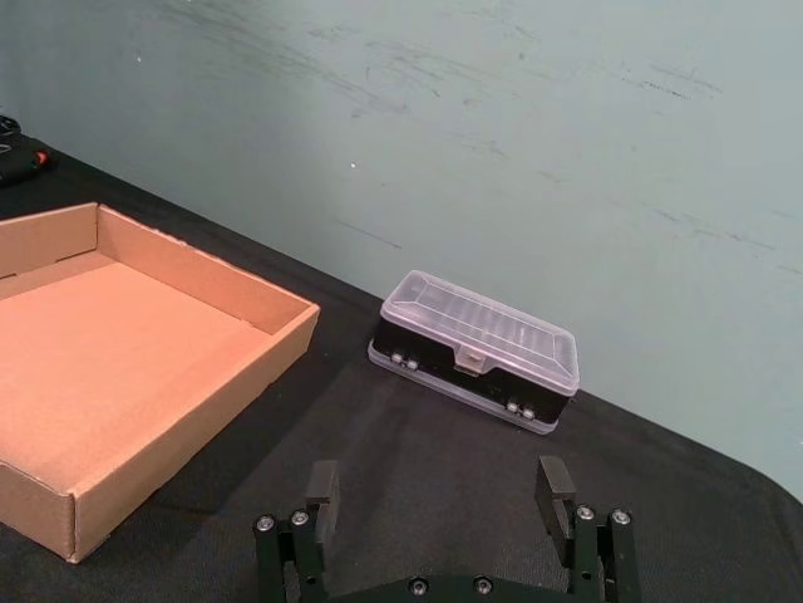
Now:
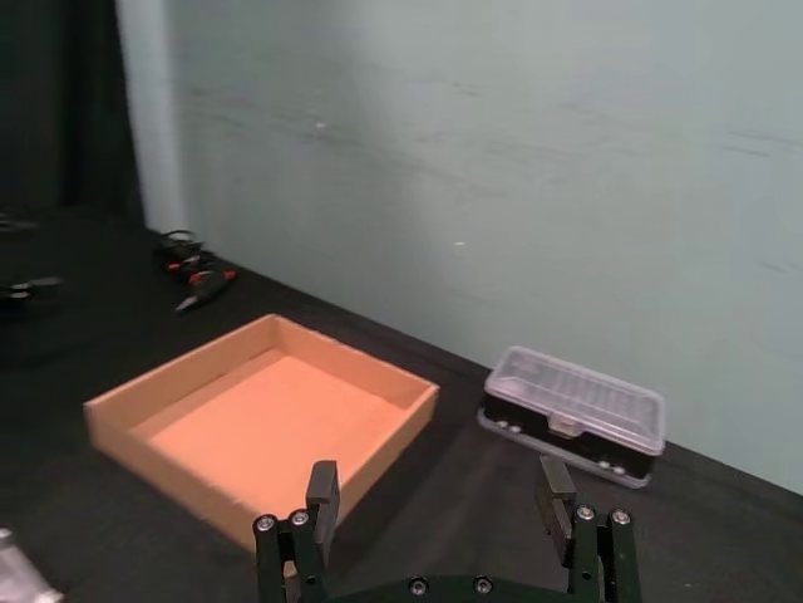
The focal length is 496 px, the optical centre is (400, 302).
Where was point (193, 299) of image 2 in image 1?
out of view
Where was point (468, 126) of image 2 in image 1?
[373, 22]
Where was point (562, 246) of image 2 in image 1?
[465, 177]
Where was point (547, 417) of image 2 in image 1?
[453, 350]
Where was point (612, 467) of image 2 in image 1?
[521, 411]
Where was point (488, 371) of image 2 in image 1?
[379, 299]
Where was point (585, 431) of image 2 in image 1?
[495, 367]
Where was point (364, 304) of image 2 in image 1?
[234, 230]
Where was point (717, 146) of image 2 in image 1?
[635, 80]
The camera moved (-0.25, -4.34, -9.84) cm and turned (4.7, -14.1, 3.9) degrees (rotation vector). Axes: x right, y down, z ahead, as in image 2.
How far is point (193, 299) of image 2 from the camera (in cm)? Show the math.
Same point in image 1: out of view, so can't triangulate
Estimated depth ≈ 58.7 cm
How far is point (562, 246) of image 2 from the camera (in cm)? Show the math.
Same point in image 1: (465, 177)
Lens distortion: small
Corrected for the turn = (465, 177) rotated by (-4.7, 14.1, -3.9) degrees = (586, 205)
Disparity in y = 205 − 246 = -41 px
Pixels from centre = 205 − 302 = -97 px
Depth = (focal length × move down − pixels from centre × move ahead) / disparity = (496 × (-4.34) − (-97) × (-9.84)) / (-41) = (-2152.64 − 954.48) / (-41) = -3107.12 / (-41) = 75.8 cm
